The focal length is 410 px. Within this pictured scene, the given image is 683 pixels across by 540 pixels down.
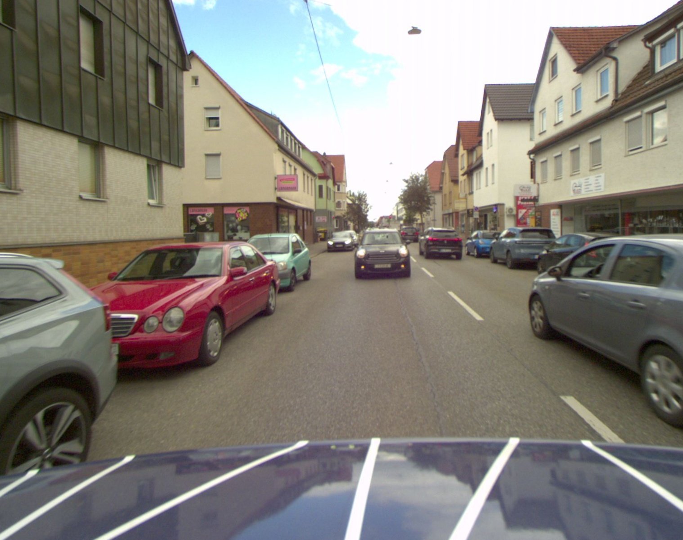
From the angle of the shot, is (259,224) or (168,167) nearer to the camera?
(168,167)

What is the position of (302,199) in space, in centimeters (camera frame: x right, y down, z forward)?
(-299, -573, 3329)

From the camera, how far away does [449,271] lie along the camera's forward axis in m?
14.8

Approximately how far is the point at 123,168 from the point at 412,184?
1778 inches

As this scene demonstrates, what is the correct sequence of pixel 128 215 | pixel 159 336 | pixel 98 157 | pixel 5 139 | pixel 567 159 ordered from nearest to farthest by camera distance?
pixel 159 336 < pixel 5 139 < pixel 98 157 < pixel 128 215 < pixel 567 159

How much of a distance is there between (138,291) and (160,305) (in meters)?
0.69

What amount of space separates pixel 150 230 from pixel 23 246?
13.4 feet

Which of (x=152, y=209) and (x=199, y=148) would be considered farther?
(x=199, y=148)

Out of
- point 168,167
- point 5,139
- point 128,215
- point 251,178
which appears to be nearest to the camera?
point 5,139

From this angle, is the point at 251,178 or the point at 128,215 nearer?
the point at 128,215

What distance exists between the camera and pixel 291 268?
10.7 m

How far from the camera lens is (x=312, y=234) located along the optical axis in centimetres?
3874

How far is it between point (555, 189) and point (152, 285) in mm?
20687

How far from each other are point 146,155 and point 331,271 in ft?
25.3

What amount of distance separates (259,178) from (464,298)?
60.5 ft

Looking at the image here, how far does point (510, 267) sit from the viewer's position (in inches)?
601

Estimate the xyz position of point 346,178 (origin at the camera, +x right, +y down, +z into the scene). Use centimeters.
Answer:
(119, -1711, 7520)

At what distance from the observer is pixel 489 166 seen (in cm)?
3274

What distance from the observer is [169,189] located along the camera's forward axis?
12.8 metres

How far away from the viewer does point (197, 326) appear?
4.69m

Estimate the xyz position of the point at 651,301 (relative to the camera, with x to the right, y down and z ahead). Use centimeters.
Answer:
(302, 31, 376)

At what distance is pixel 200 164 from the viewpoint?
25.1m

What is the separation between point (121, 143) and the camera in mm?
10384
